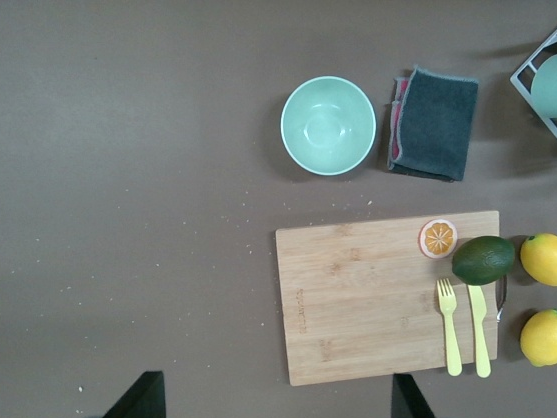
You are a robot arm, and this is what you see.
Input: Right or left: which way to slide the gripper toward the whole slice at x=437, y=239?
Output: right
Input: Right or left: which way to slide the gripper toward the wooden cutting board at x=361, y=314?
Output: right
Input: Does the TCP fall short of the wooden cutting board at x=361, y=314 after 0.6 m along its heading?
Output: no
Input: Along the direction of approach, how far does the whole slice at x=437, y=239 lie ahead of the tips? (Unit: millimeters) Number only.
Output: 398
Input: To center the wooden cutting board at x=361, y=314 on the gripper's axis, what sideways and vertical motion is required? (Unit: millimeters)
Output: 94 to the right, then 94 down
